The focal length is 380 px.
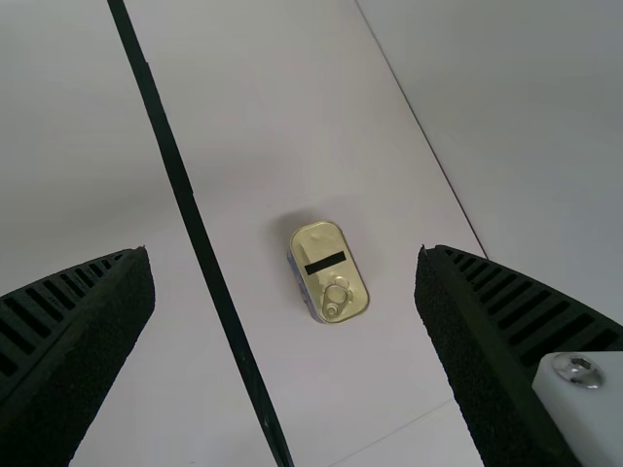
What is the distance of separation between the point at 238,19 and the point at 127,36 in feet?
0.461

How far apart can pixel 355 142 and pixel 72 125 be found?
0.325m

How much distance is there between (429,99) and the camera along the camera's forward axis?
477 mm

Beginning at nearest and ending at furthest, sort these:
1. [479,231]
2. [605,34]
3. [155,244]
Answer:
[605,34] < [155,244] < [479,231]

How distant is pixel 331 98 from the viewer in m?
0.491

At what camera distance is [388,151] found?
1.592 feet

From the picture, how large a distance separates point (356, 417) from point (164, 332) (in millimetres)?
211

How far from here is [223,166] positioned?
17.20 inches

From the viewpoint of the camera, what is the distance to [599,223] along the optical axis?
0.331m

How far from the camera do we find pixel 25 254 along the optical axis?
372 millimetres

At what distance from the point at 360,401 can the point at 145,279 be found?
0.339 m

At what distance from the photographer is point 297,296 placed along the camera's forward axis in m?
0.411

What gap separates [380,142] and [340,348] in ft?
0.846

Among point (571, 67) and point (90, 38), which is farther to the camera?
point (90, 38)

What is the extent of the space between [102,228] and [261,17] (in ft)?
1.114

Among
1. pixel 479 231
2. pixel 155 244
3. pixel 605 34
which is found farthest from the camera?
pixel 479 231

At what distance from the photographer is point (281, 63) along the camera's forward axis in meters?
0.491

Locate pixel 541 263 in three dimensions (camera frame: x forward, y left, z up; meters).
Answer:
(0.401, -0.243, -0.032)

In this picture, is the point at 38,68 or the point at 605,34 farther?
the point at 38,68

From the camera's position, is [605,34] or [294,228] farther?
[294,228]

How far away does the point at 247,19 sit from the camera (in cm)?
50.1

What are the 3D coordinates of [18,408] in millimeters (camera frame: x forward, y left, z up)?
(61, 48, -28)

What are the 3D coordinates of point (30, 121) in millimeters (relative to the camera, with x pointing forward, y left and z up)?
(410, 305, 121)
